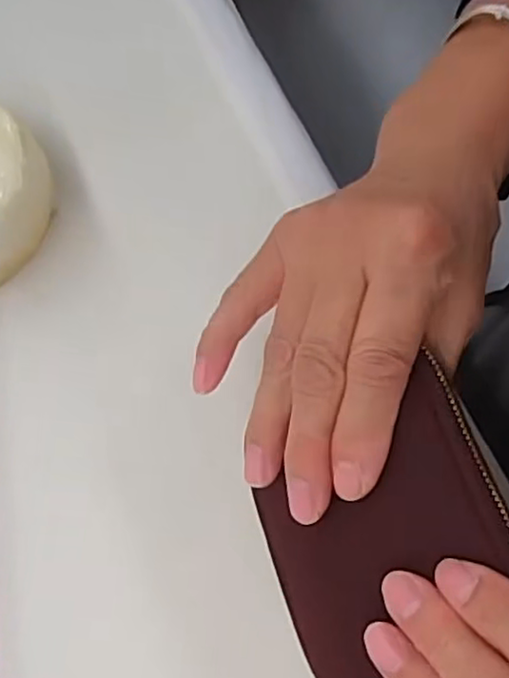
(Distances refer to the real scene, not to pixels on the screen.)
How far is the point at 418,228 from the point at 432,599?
0.109 meters

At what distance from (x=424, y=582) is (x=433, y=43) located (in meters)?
1.493

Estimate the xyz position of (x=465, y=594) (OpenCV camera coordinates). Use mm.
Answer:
(59, 73, 175)

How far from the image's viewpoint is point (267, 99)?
344 millimetres

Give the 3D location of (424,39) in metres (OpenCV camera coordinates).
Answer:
(0.362, -0.612, 1.477)

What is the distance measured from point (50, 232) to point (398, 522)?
215 millimetres

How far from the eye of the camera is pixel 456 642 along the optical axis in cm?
16.9

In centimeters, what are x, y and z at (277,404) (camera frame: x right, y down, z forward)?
(0.8, 2.4, 22.3)

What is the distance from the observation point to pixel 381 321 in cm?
19.9

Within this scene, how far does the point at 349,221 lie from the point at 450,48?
11.7 centimetres

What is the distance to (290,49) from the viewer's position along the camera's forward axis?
1.486m

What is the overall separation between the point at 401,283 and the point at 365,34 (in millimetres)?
1431

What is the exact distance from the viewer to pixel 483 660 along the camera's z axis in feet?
0.533

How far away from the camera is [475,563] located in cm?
18.1

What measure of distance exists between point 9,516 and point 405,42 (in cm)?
146.4

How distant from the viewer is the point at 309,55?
1.488 m

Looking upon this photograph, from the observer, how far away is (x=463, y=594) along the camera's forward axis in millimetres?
176

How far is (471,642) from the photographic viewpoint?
0.168m
